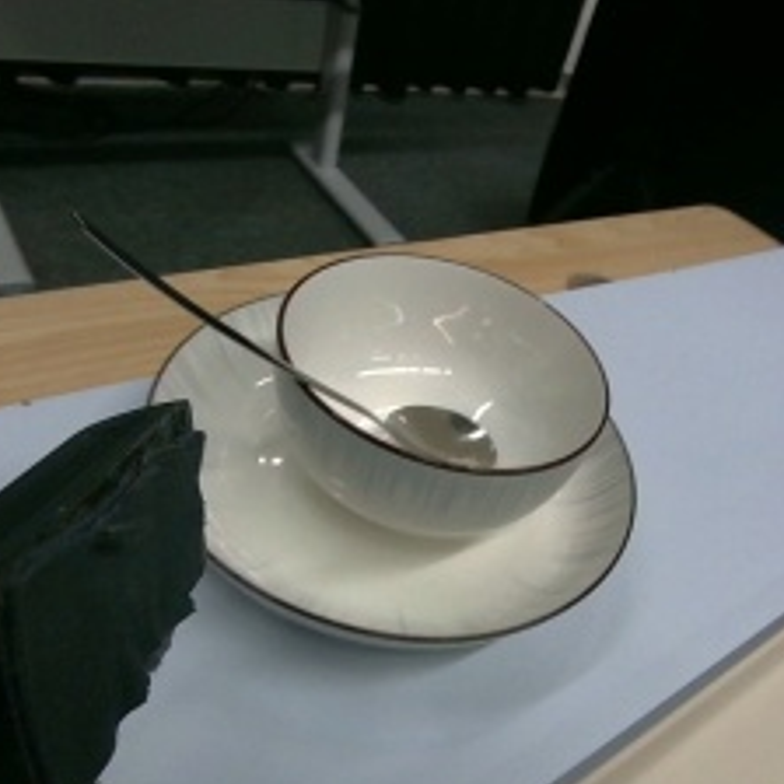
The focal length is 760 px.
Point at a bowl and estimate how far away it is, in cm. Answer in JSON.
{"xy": [411, 330], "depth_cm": 29.4}
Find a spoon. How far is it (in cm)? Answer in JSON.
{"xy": [425, 428], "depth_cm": 28.8}
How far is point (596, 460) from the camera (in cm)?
30.8
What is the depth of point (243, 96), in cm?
210.4
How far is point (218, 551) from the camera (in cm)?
23.3
